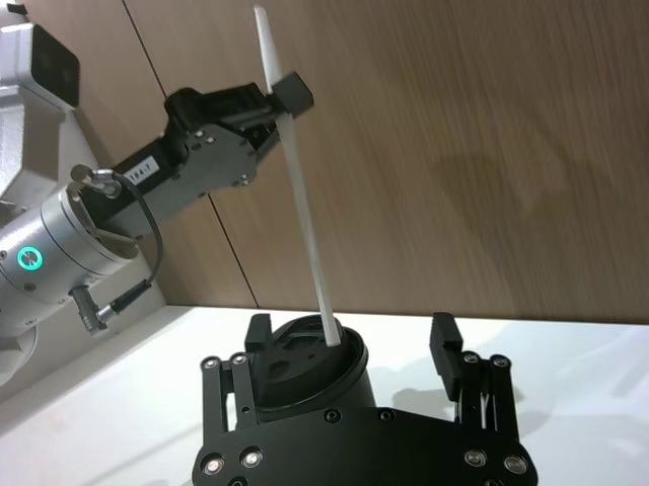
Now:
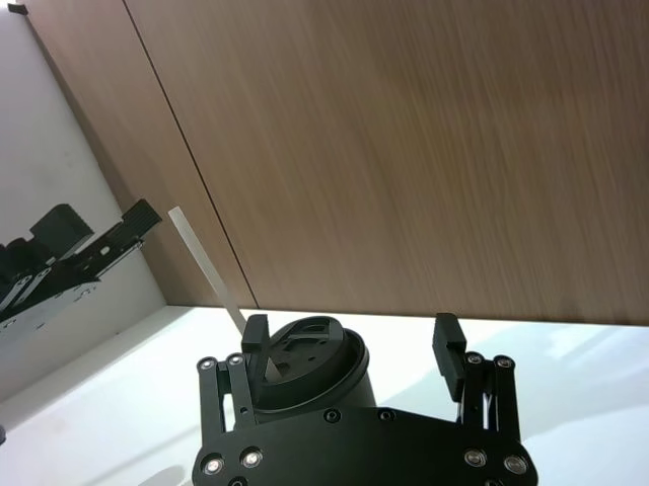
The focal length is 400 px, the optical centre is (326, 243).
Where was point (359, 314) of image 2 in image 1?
[358, 313]
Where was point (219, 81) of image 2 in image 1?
[219, 81]
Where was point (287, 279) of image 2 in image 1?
[287, 279]
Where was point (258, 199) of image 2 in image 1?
[257, 199]
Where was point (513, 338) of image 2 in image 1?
[513, 337]
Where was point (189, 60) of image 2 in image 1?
[188, 59]
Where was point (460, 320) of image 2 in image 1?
[459, 319]
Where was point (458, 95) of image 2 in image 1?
[458, 94]
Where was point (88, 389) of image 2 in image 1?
[88, 389]
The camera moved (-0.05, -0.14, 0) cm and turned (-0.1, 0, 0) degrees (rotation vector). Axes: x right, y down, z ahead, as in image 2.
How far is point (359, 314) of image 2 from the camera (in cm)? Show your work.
Match in image 1: (358, 313)
Lens distortion: small
Corrected for the turn = (358, 313) rotated by (0.1, 0, 0) degrees = (358, 312)
Shift in y = 312 - 314 = -2 px, too small to triangulate
Estimated depth: about 53.2 cm
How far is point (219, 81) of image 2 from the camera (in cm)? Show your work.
Match in image 1: (219, 81)
Lens distortion: small
Corrected for the turn = (219, 81) rotated by (0.1, 0, 0) degrees = (219, 80)
Shift in y = 80 - 81 = -1 px, too small to triangulate
Estimated depth: about 49.3 cm
